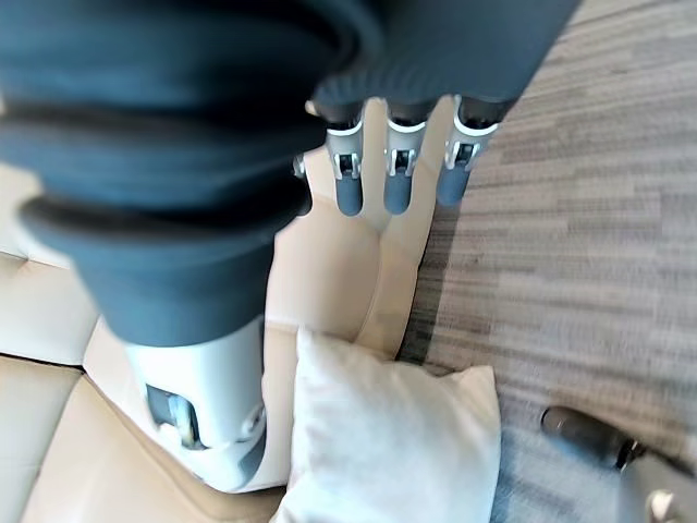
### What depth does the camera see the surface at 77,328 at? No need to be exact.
Approx. 78 cm.

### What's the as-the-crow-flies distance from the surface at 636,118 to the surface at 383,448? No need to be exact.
Approx. 70 cm.

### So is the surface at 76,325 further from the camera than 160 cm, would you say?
Nope.

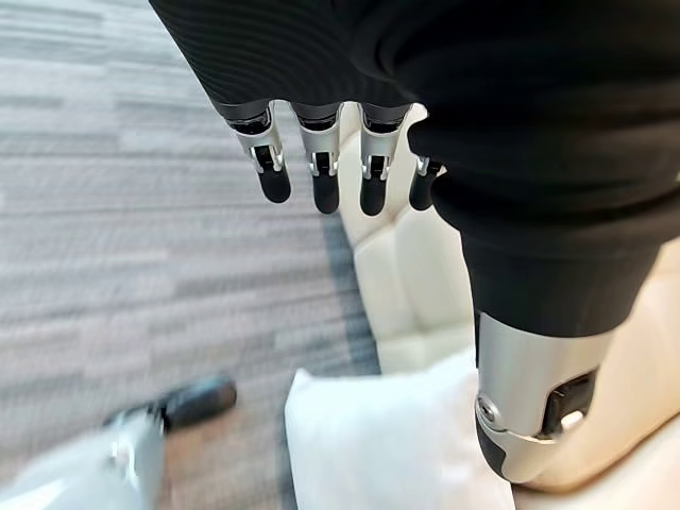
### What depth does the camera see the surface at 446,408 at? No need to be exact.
Approx. 35 cm.

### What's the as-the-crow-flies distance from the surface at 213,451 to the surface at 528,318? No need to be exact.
Approx. 61 cm.

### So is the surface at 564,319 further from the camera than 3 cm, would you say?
Yep.

